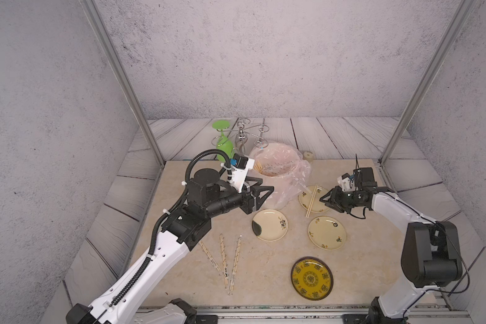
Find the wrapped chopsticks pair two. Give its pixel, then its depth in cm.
(226, 286), 83.1 cm
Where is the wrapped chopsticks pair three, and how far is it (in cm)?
(230, 289), 82.5 cm
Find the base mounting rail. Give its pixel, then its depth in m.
(333, 323), 0.760 m
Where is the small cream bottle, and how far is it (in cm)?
(309, 155), 111.1 cm
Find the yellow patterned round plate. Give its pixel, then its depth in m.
(312, 278), 0.848 m
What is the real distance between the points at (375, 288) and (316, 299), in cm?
22.2
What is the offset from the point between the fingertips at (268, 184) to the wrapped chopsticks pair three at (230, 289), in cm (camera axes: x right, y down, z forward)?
-12.6, 37.4, 16.6
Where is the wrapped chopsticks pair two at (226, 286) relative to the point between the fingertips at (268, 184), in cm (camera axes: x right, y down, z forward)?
-14.1, 36.6, 17.2
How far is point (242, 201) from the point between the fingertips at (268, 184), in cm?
10.3
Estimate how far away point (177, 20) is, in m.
0.790
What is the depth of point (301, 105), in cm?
103.6
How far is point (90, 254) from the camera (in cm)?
74.6
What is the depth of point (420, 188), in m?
1.004
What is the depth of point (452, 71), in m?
0.821
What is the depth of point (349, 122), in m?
1.109
